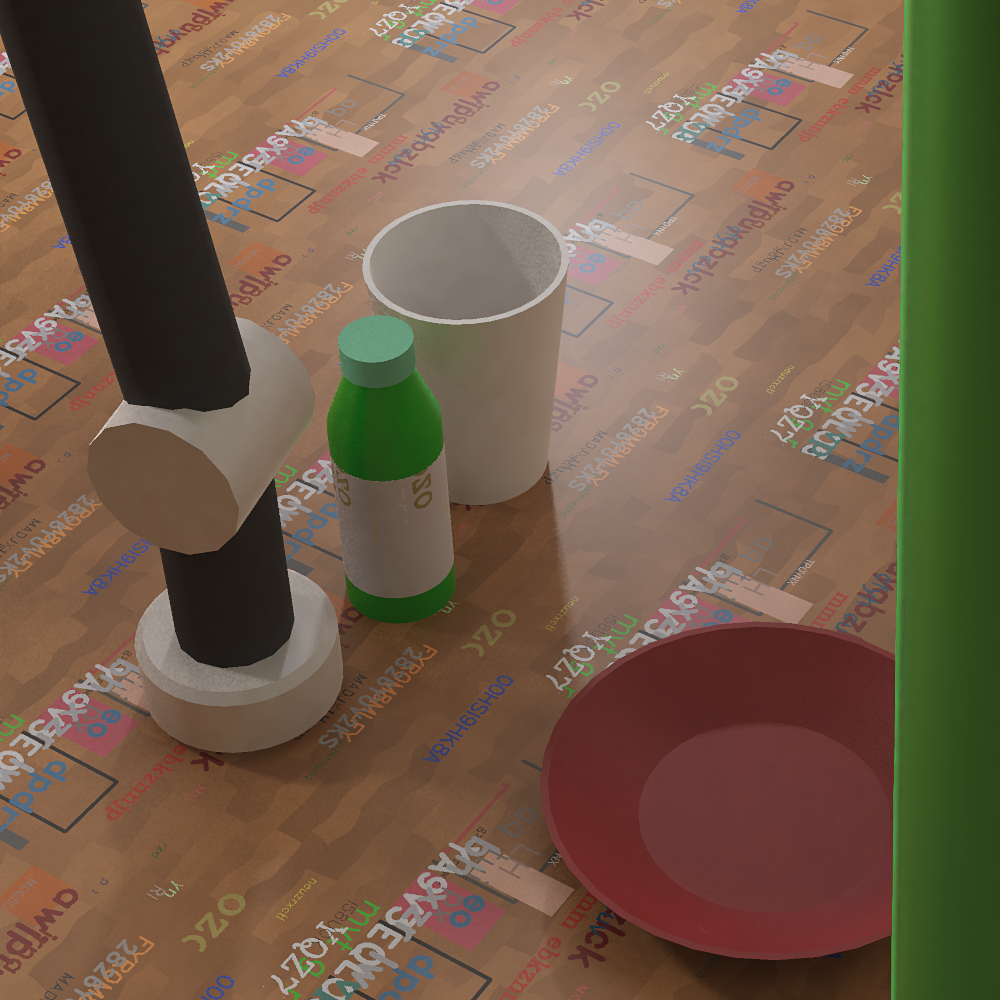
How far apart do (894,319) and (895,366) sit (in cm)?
3.5

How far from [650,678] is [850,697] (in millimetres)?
80

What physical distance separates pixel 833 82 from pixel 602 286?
0.703 feet

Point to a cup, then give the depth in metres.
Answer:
[481,356], 1.081 metres

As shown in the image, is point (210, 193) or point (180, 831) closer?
point (180, 831)

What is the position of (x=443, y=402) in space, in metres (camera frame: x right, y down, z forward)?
(-0.024, -0.041, 1.104)

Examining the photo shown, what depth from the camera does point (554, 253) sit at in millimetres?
1112

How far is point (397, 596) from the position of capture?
108.7cm

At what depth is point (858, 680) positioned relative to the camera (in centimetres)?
103.7

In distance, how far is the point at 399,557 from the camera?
107.2cm

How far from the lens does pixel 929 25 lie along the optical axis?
47.0 cm

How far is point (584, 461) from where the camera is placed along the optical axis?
1.169 m

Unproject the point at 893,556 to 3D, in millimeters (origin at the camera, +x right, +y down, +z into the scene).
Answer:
(169, 24, 1113)

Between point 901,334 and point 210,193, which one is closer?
point 901,334

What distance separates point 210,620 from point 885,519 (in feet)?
1.005

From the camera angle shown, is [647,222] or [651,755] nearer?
[651,755]

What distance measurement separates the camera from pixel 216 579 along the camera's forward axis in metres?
1.002

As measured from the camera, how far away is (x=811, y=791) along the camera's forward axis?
39.81 inches
